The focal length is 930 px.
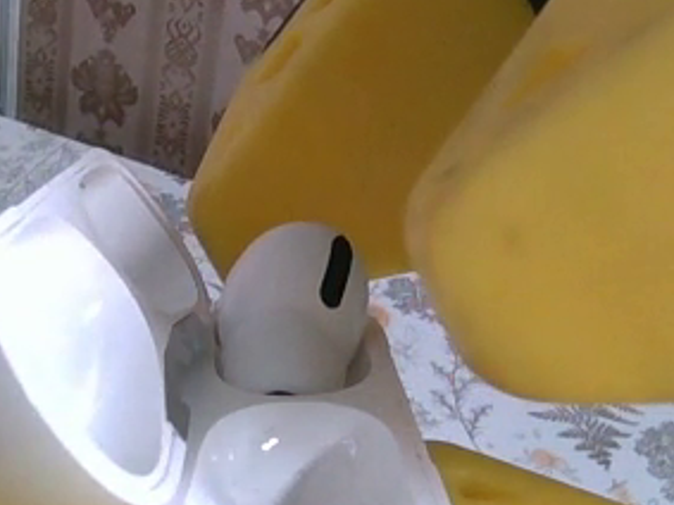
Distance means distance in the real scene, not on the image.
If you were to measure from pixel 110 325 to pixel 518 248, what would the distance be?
0.03 m

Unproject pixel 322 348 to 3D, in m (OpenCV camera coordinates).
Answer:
(-0.001, 0.009, 0.088)

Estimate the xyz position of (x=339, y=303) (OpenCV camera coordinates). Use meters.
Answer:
(0.000, 0.005, 0.090)

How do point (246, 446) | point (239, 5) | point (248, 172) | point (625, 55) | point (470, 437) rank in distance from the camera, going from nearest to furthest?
1. point (625, 55)
2. point (246, 446)
3. point (248, 172)
4. point (470, 437)
5. point (239, 5)

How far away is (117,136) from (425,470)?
0.79 meters

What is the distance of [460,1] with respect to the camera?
4.78 inches

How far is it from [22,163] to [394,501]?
2.279 ft

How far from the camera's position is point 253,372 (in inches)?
3.32

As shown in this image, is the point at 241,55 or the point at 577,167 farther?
the point at 241,55

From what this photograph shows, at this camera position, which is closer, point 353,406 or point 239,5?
point 353,406

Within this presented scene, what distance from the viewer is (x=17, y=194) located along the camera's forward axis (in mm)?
667

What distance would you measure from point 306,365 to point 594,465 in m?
0.49

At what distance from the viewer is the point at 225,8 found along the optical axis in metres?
0.73

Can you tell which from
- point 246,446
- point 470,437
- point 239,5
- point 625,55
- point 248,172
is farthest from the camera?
point 239,5

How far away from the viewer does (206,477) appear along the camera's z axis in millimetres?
66

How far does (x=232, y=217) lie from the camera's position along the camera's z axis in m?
0.11

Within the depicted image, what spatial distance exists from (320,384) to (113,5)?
73.6cm

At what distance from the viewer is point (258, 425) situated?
0.07 m

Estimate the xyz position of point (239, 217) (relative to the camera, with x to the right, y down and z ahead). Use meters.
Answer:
(-0.012, -0.004, 0.113)

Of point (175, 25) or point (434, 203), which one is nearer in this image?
point (434, 203)

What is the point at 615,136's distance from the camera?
52 mm

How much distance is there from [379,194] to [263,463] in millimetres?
55

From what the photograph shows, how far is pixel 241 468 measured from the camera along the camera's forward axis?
0.227 ft
